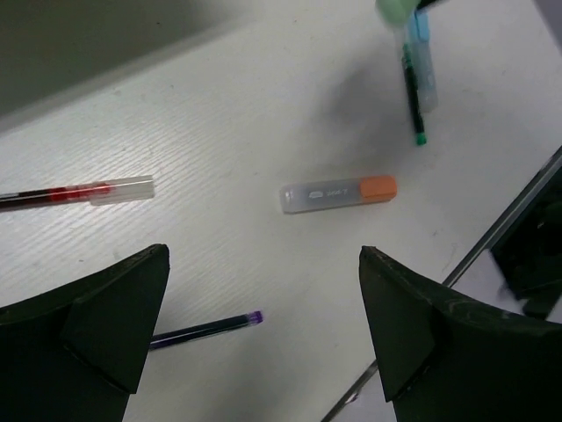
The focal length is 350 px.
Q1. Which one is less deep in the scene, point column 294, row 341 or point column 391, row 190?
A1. point column 294, row 341

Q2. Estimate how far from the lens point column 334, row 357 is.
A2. 0.292 meters

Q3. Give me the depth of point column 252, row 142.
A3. 0.293 meters

